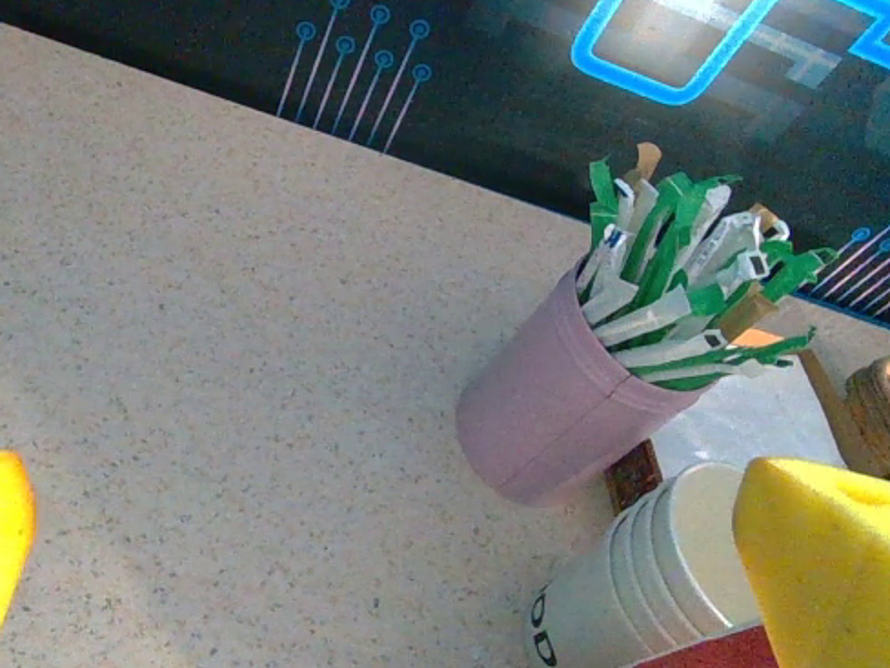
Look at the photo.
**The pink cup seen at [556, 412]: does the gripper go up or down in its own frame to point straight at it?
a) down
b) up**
a

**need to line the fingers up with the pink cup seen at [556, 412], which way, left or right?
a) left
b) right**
b

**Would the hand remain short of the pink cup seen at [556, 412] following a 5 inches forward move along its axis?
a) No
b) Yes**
b

